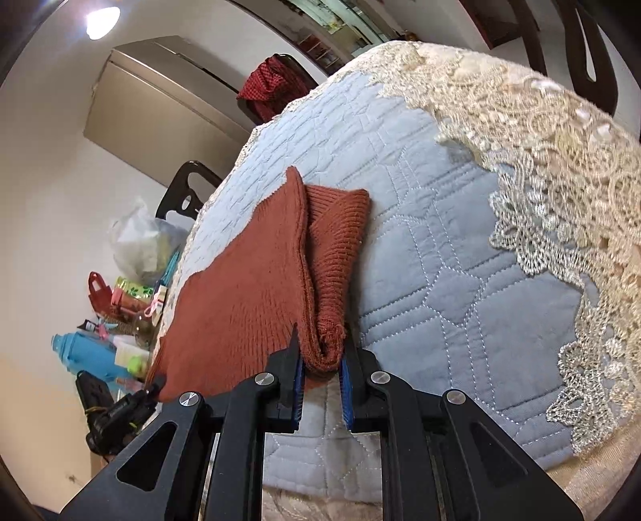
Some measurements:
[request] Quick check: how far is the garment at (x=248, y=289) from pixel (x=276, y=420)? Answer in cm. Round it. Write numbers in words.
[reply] thirteen centimetres
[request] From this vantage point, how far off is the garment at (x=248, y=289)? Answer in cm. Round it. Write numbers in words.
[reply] nineteen centimetres
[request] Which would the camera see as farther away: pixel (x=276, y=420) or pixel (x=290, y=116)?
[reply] pixel (x=290, y=116)
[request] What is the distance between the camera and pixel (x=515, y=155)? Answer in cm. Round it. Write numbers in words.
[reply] nine centimetres
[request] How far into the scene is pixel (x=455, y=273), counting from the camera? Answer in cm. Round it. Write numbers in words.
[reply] ten centimetres
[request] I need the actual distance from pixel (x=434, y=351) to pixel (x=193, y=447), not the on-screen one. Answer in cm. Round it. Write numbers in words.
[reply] nine centimetres
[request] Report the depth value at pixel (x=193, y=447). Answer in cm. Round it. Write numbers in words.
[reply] five centimetres
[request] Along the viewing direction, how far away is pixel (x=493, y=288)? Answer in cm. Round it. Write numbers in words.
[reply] eight centimetres
